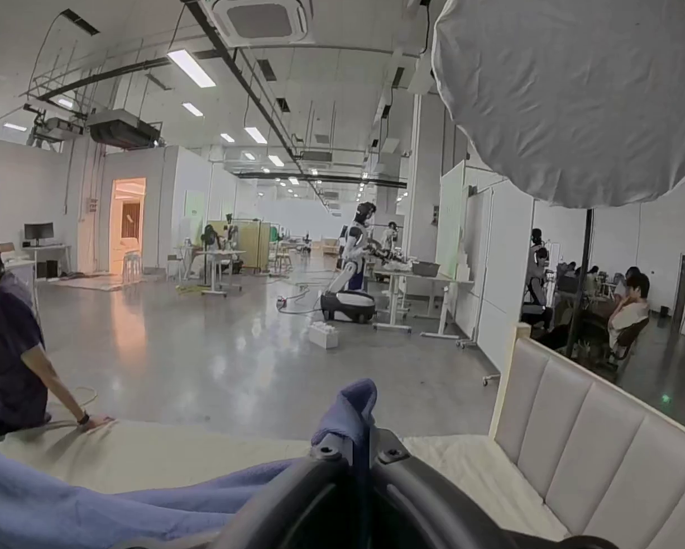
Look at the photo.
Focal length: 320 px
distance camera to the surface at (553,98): 66 cm
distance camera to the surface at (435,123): 517 cm
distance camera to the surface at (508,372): 86 cm
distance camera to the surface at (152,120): 560 cm
